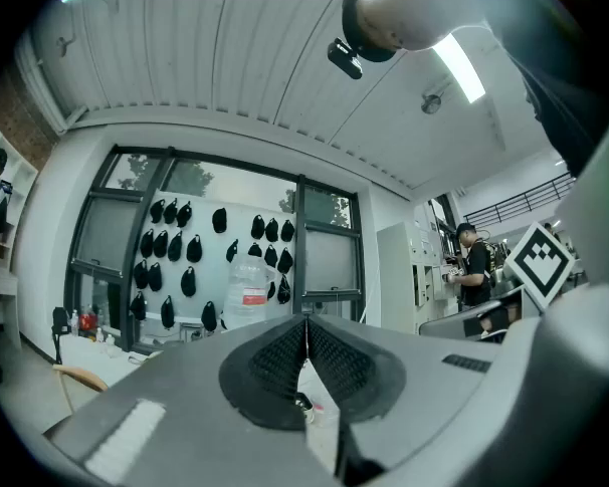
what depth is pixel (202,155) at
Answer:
It's about 56.8 inches away.
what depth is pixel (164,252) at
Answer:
It's about 44.2 inches away.
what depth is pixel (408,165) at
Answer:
It's about 74.8 inches away.
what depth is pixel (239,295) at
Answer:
It's about 32.0 inches away.
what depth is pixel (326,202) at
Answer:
It's about 80.8 inches away.
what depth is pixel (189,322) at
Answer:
It's about 43.5 inches away.
